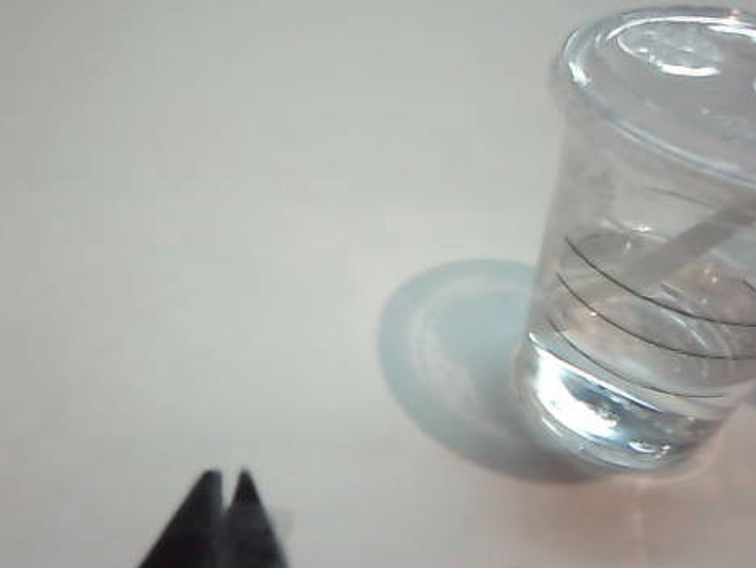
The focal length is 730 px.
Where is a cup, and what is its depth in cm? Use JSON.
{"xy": [665, 298], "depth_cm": 18.5}
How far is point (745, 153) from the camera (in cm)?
16.4
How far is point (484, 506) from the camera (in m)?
0.224
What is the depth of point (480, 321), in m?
0.283
